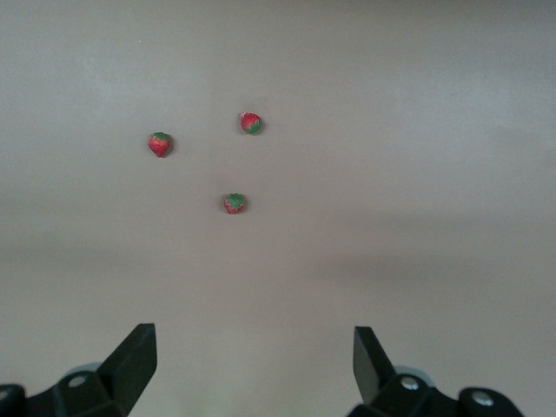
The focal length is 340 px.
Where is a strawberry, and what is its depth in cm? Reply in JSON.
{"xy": [159, 141], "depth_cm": 52.0}
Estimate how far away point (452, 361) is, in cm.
65.3
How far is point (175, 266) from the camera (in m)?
0.59
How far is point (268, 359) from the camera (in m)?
0.64
